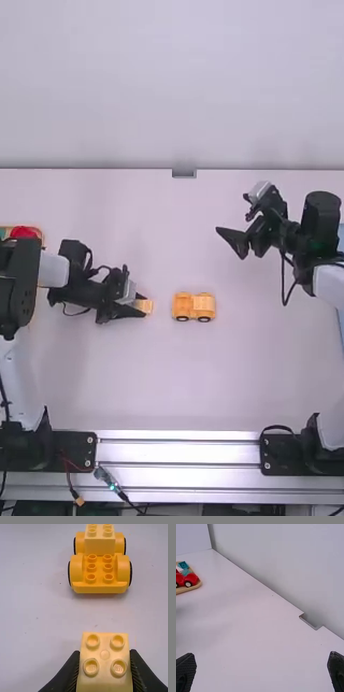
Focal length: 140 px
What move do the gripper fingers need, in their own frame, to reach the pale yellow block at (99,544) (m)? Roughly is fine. 0.00 left / 0.07 up / 0.09 forward
